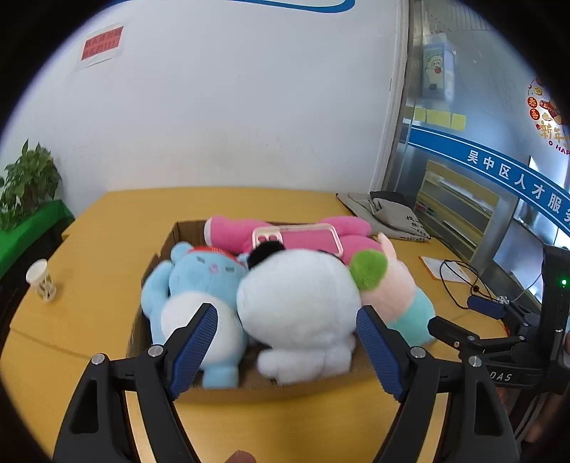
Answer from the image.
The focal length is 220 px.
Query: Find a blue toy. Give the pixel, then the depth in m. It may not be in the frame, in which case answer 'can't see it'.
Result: column 194, row 296, 0.200m
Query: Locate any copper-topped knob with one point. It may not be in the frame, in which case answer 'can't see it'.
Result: can't see it
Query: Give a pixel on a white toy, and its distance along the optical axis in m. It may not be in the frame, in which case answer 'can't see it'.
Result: column 299, row 306, 0.192m
